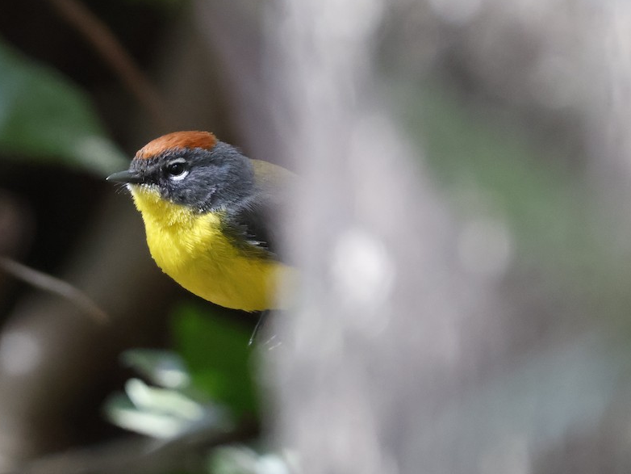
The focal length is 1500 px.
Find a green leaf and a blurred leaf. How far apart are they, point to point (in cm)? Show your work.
Green leaf: at (216, 357), depth: about 54.5 cm
Blurred leaf: at (162, 411), depth: about 53.5 cm
Difference in the image plane: about 2.6 cm
Depth difference = 54.5 - 53.5 = 1.0 cm
Distance = sqrt(difference in the image plane^2 + depth difference^2) = sqrt(2.6^2 + 1.0^2) = 2.8 cm
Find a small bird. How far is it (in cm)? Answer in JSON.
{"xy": [210, 216], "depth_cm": 40.6}
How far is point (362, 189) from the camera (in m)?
0.301
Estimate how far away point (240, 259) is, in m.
0.398
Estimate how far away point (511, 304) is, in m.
0.280
